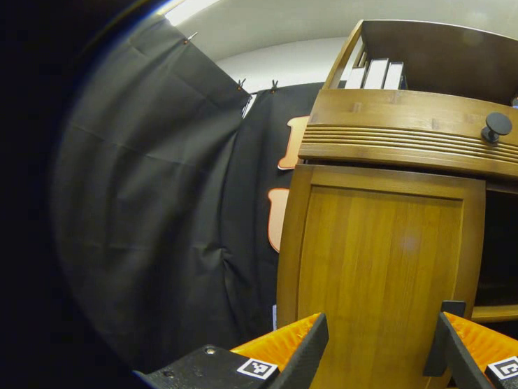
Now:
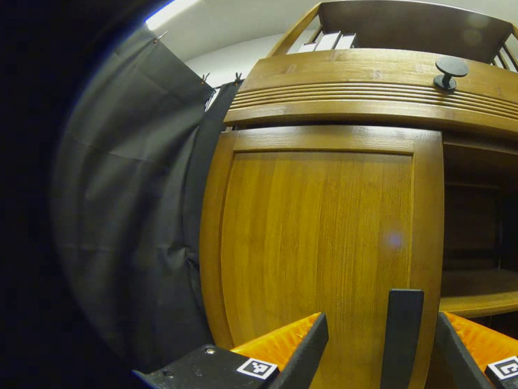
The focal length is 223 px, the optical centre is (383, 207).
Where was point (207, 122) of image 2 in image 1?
[245, 128]
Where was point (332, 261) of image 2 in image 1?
[397, 279]
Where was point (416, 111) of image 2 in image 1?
[467, 163]
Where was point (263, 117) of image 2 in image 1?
[337, 157]
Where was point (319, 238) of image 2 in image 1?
[388, 262]
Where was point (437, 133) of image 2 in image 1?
[482, 182]
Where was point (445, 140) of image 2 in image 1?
[488, 187]
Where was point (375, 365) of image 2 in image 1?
[418, 358]
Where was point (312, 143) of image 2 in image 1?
[382, 185]
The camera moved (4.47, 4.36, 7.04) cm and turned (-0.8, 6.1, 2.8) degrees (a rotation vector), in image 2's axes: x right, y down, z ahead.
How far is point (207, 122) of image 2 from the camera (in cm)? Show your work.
Match in image 1: (245, 128)
Lens distortion: too large to triangulate
Depth by eye ≈ 75.8 cm
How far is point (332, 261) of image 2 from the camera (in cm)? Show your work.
Match in image 1: (397, 279)
Lens distortion: too large to triangulate
Depth by eye ≈ 21.2 cm
